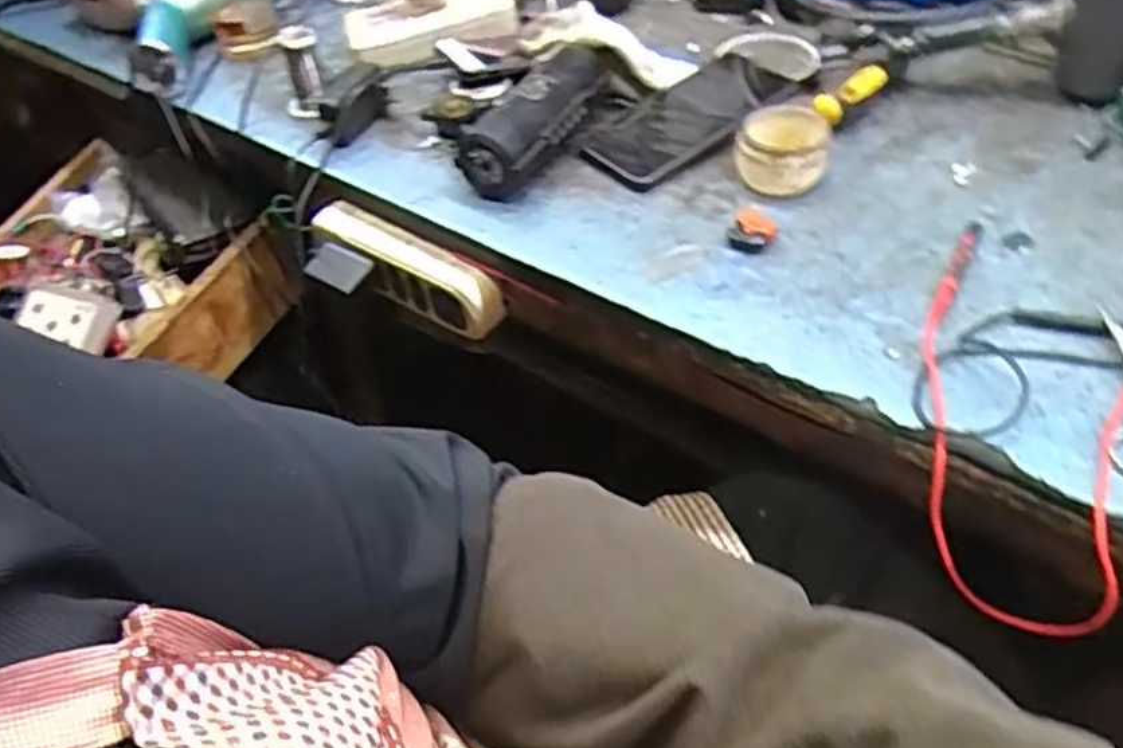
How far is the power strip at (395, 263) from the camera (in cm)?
67.8
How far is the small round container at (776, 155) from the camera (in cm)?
61.7
